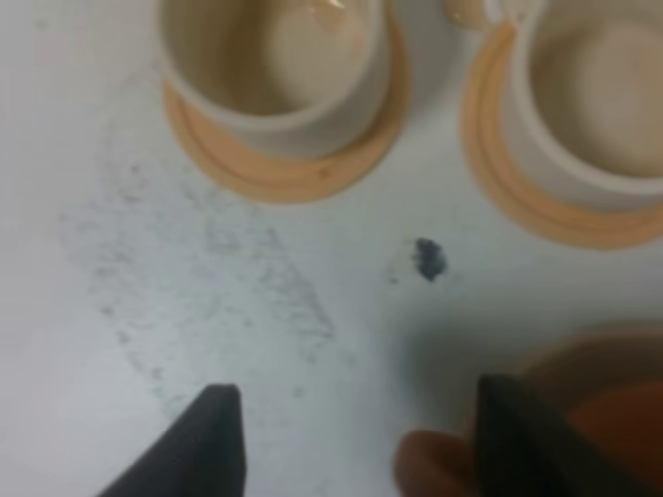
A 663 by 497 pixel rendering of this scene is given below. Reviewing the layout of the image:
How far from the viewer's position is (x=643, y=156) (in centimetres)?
16.8

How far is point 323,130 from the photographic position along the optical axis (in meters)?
0.154

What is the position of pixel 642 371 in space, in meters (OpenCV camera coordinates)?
(0.082, 0.032, 0.170)

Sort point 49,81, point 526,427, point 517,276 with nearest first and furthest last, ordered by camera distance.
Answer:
point 526,427
point 517,276
point 49,81

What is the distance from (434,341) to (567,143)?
0.212 ft

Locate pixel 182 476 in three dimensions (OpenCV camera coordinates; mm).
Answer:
(-20, 30, 85)

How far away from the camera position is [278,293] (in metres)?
0.186

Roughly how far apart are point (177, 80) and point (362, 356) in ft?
0.294

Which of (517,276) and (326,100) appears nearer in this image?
(326,100)

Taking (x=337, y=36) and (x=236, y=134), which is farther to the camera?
(x=337, y=36)

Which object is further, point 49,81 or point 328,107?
point 49,81

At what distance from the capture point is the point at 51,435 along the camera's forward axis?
0.636 feet

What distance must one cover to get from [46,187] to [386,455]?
13.1cm

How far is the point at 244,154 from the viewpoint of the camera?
0.610 feet

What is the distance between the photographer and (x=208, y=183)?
7.50 inches

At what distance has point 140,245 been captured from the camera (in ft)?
0.632

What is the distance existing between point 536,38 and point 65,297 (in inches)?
5.96

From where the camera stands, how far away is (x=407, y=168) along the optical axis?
18.2cm

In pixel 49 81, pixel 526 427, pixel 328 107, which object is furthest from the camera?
pixel 49 81

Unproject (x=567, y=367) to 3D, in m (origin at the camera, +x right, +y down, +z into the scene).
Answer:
(0.063, 0.032, 0.173)

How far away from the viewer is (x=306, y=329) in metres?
0.184

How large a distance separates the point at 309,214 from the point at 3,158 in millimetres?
99

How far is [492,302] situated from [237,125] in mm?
85
